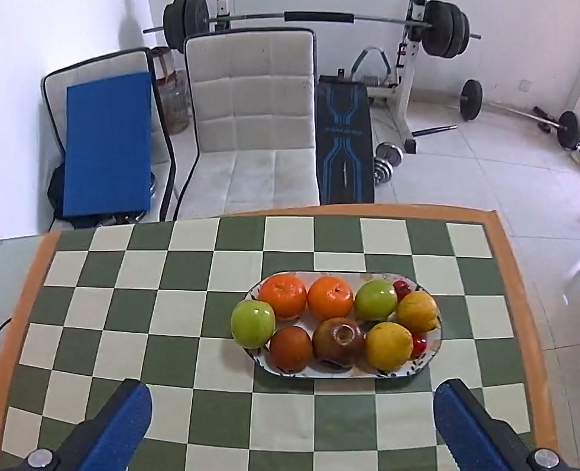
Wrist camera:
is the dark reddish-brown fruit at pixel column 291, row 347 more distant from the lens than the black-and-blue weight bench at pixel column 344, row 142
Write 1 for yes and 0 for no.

0

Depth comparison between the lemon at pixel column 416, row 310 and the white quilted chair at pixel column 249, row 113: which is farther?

The white quilted chair

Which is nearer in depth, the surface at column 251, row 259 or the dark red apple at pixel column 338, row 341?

The dark red apple at pixel column 338, row 341

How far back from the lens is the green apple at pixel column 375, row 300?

46.2 centimetres

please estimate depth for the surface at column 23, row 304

51.6 centimetres

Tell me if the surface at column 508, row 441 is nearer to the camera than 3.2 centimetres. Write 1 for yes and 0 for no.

0

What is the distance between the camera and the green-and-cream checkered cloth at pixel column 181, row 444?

39.0 centimetres

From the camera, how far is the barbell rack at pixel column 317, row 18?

155.5 centimetres

